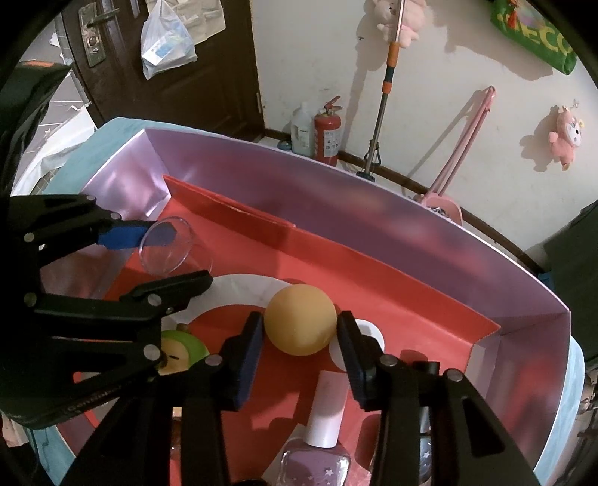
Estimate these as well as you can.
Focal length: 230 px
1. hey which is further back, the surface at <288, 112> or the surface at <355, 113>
The surface at <288, 112>.
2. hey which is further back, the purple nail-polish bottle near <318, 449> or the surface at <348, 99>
The surface at <348, 99>.
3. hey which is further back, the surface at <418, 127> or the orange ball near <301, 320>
The surface at <418, 127>.
